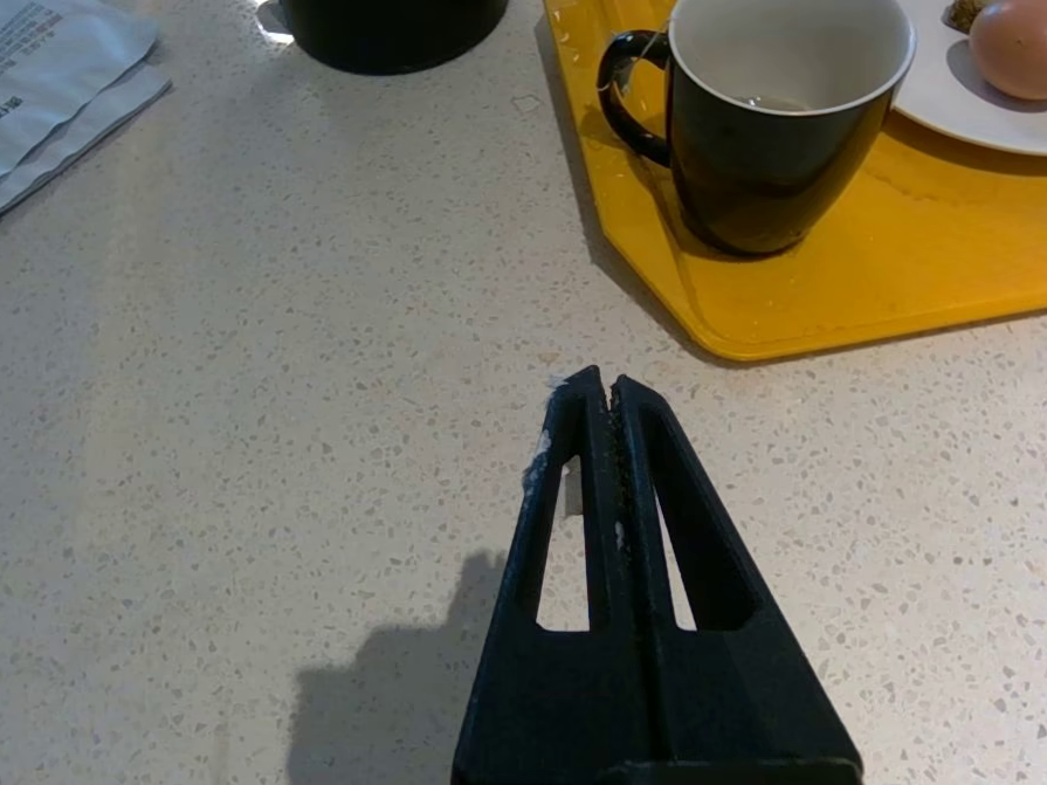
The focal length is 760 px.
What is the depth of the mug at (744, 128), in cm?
33.2
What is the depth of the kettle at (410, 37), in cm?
44.2
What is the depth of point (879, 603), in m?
0.29
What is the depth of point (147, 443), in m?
0.34
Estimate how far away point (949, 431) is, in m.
0.32
